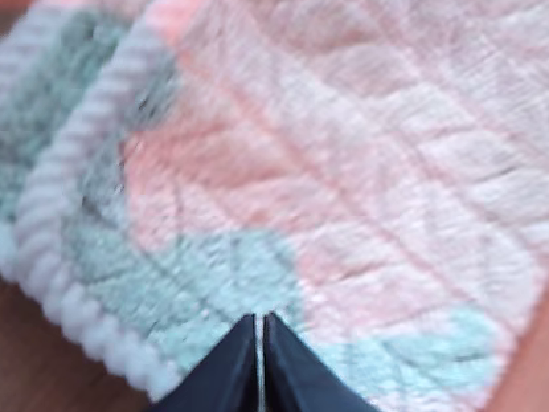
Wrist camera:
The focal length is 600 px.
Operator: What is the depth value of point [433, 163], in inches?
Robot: around 6.7 inches
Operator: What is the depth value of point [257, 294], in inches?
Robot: around 6.2 inches
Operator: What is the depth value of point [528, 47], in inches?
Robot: around 6.6 inches
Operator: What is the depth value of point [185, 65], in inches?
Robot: around 6.1 inches
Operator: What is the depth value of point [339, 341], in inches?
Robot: around 6.4 inches
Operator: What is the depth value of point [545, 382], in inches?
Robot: around 6.9 inches
